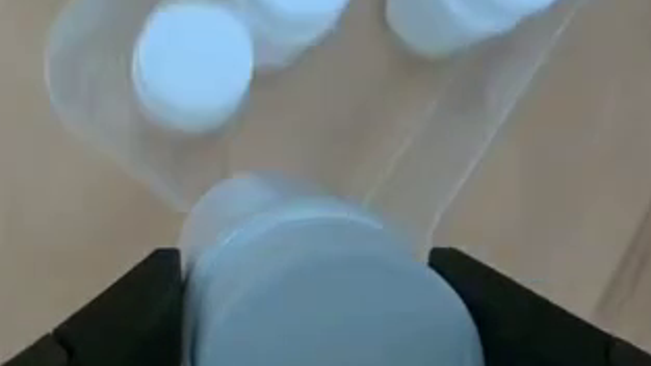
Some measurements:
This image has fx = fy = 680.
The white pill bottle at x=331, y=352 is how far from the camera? Looking through the camera, the white pill bottle at x=331, y=352 is about 9.0 centimetres away.
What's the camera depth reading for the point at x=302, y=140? Along the camera's viewing axis, the point at x=302, y=140 is 29.4 centimetres out.
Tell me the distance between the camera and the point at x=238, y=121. The estimated depth of the point at x=238, y=121 from the camera is 28.5 centimetres.
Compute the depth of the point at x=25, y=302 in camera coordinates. The camera sees the point at x=25, y=302 at a depth of 25.5 centimetres.
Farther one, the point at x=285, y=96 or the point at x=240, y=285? Of the pair the point at x=285, y=96 and the point at x=240, y=285, the one farther out is the point at x=285, y=96.
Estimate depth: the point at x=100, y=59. The camera sees the point at x=100, y=59 at a depth of 26.7 centimetres.
